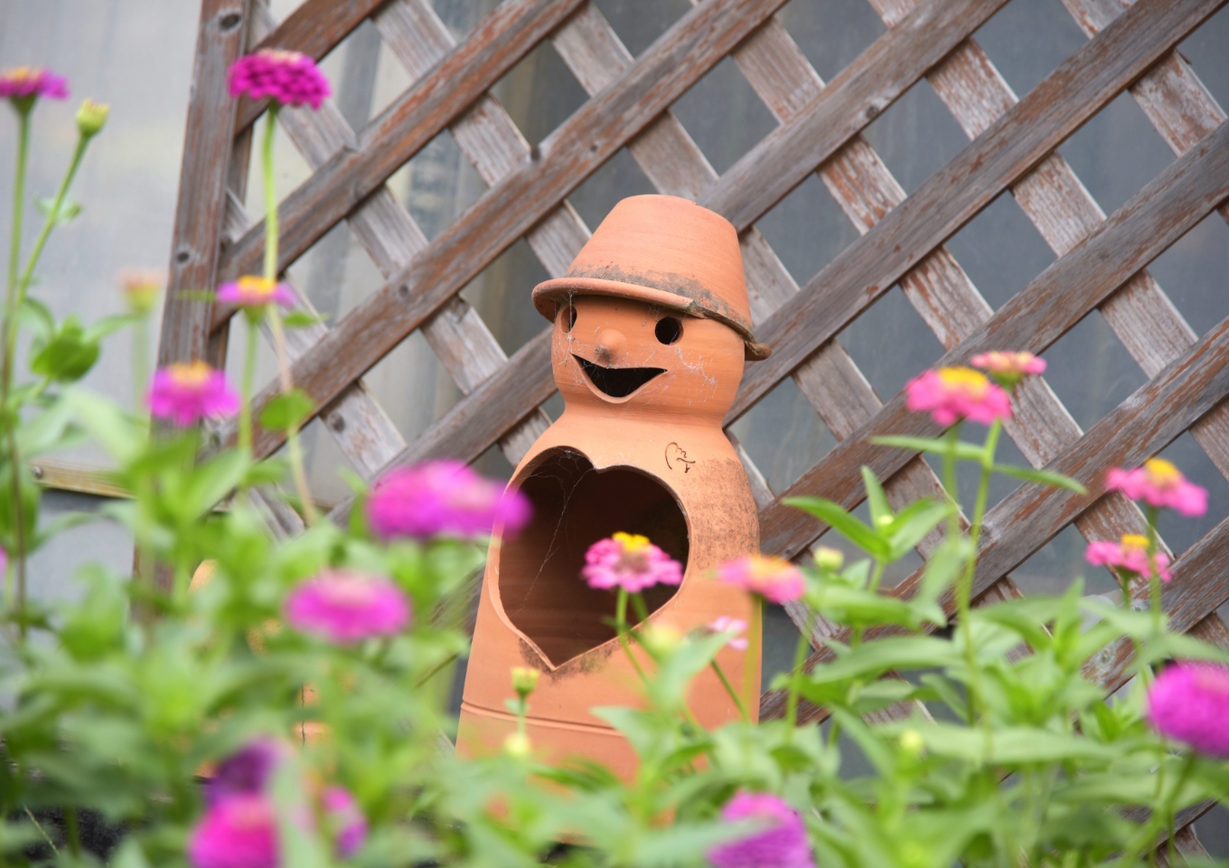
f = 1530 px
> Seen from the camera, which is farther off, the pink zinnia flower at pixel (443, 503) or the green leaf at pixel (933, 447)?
green leaf
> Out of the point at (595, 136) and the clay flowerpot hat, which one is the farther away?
point at (595, 136)
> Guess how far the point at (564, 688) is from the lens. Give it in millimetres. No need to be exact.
898
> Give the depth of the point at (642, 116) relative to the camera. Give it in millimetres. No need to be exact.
1210
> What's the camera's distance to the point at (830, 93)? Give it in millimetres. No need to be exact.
1177
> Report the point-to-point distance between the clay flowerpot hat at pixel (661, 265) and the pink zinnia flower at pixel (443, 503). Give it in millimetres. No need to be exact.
424
